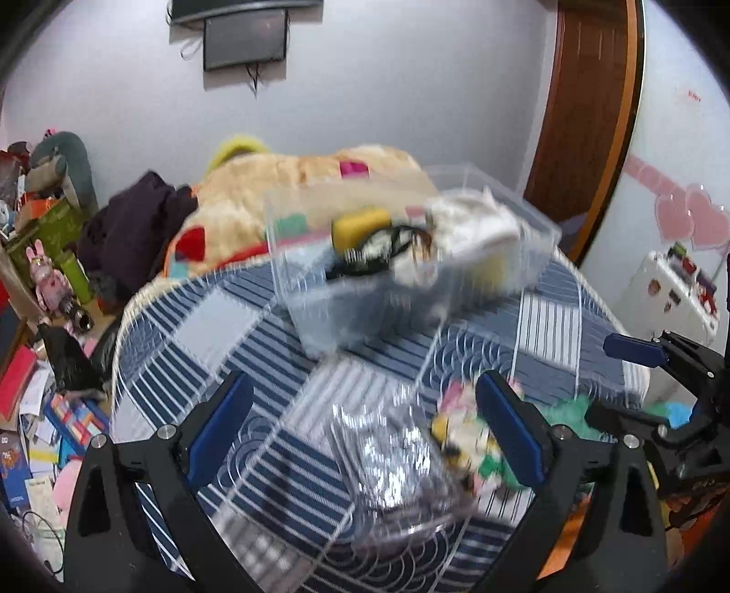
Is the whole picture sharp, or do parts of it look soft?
Parts of the picture look soft and a little blurry.
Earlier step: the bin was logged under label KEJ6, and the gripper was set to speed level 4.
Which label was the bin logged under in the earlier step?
Label KEJ6
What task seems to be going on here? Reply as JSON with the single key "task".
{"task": "sorting small items between the table and a clear plastic bin"}
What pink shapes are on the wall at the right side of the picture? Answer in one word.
Hearts
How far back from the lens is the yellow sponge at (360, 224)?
0.280 m
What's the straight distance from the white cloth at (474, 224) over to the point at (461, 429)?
0.162 m
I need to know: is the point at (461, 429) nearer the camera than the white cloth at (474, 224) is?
yes
